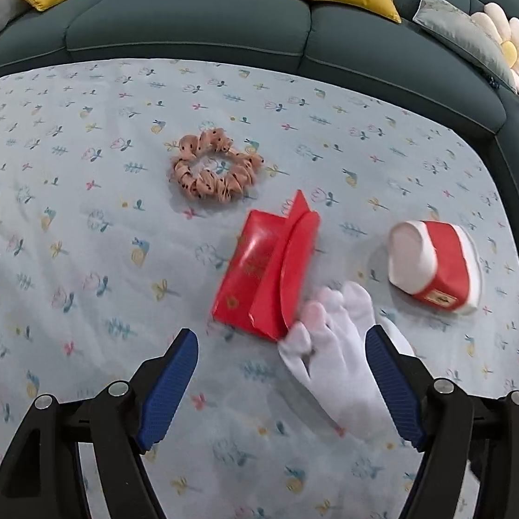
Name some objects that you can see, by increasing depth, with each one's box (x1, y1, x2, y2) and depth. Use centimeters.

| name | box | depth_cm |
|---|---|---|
| red envelope | [212, 191, 320, 341] | 16.3 |
| white glove | [278, 282, 394, 440] | 16.7 |
| red and white container | [388, 221, 483, 314] | 18.8 |
| brown hair scrunchie | [171, 128, 263, 203] | 21.6 |

